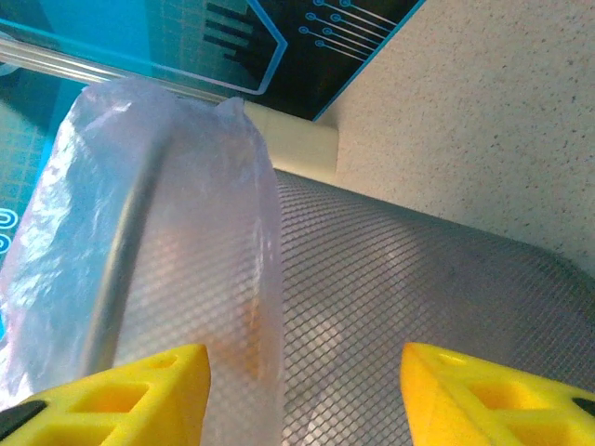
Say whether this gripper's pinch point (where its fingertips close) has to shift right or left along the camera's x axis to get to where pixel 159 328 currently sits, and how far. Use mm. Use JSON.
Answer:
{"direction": "left", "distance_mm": 46}

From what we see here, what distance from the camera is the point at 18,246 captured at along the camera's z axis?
4.50 inches

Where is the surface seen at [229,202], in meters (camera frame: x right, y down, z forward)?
(-0.027, -0.010, 0.142)

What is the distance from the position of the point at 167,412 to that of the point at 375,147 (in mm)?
555

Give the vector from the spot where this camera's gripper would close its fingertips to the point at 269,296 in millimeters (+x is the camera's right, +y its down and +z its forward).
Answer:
(-12, -10, 34)

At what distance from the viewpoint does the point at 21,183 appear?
30.78 inches

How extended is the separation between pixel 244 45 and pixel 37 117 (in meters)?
0.499

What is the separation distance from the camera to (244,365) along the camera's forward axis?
0.117m

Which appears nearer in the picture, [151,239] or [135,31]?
[151,239]

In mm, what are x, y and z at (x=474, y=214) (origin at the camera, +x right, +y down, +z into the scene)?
(170, -12, 351)

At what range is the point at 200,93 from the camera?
889 mm

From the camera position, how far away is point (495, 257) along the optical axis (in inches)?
8.58

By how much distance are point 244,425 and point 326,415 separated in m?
0.035

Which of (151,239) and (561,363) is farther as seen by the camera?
(561,363)

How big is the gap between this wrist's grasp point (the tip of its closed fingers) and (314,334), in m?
0.052

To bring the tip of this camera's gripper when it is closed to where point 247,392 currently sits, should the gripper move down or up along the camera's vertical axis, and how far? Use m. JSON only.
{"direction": "down", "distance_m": 0.018}

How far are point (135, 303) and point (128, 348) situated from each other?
14 mm

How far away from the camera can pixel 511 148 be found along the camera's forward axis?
321 millimetres

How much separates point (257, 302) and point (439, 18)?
494mm

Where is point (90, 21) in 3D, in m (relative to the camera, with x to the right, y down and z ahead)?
(-0.404, -0.398, 0.698)

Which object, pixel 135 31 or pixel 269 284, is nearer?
pixel 269 284

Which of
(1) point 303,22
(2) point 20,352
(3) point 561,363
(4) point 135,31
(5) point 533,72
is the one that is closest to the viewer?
(2) point 20,352

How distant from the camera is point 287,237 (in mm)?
162

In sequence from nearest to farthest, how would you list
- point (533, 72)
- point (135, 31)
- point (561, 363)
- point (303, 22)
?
1. point (561, 363)
2. point (533, 72)
3. point (303, 22)
4. point (135, 31)

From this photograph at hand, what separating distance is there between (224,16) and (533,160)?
0.571 meters

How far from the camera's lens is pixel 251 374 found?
0.383ft

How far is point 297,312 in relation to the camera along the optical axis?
0.478ft
